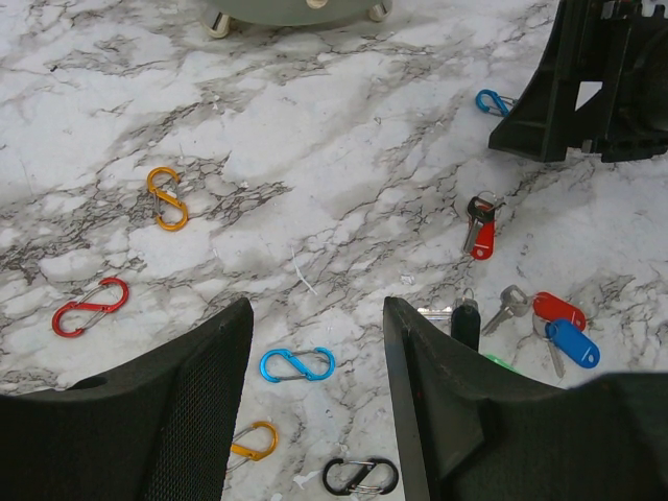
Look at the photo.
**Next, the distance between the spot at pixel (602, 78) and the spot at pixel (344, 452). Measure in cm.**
29.8

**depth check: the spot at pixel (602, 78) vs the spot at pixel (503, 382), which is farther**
spot at pixel (602, 78)

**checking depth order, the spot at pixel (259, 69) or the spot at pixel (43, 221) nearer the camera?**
spot at pixel (43, 221)

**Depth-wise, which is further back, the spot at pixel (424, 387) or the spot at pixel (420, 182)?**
spot at pixel (420, 182)

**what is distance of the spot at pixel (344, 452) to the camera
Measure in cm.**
27.6

